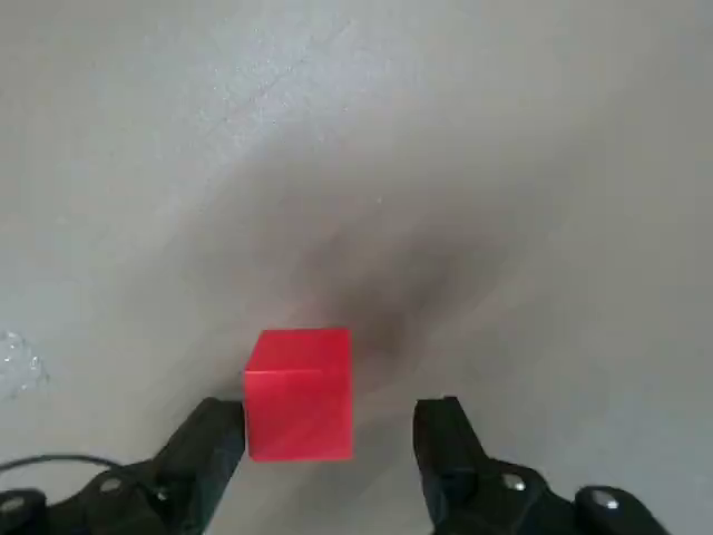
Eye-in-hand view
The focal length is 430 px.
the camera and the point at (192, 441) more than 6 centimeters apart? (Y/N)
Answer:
Y
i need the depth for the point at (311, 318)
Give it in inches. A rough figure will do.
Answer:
7 inches from the camera.
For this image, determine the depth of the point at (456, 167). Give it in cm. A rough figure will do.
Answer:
Around 16 centimeters.
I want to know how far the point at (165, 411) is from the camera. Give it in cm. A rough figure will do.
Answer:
It's 18 centimeters away.
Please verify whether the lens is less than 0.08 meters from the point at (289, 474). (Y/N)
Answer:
N
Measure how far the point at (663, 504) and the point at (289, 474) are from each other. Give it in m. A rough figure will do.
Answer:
Just about 0.17 meters.
